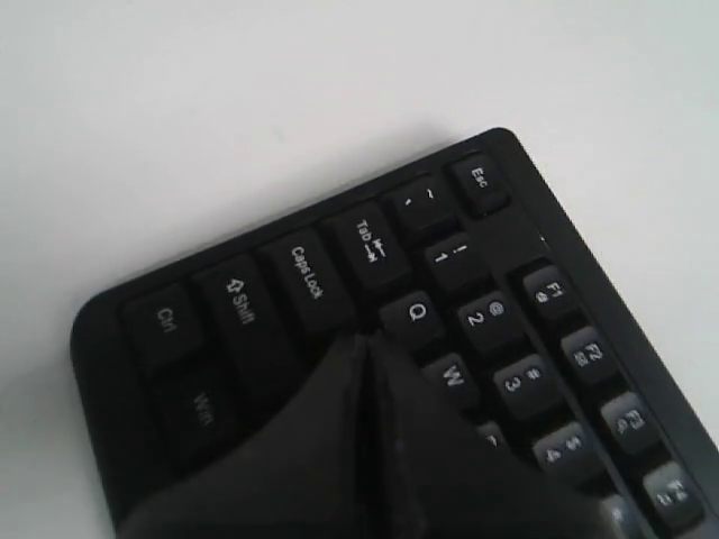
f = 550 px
Question: Project the fingertip-to-keys at (305,282) vector onto the approach axis: how long is it? Reply in plain English.
Answer: I'd say 34mm.

Question: Give me the in-plane correction for aiming the gripper at the keys at (305,282). Reply in plain English.
Answer: About 15mm left and 13mm up.

